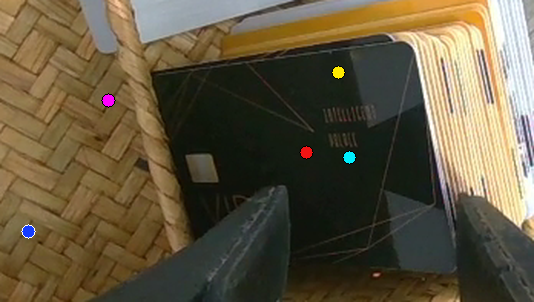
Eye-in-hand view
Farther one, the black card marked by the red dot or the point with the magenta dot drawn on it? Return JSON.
{"value": "point with the magenta dot drawn on it"}
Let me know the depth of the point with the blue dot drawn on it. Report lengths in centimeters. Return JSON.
{"value_cm": 20.2}
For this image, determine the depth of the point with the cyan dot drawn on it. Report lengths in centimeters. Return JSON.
{"value_cm": 15.5}
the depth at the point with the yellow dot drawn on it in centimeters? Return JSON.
{"value_cm": 14.9}
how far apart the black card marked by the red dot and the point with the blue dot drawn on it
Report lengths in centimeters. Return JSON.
{"value_cm": 8.8}
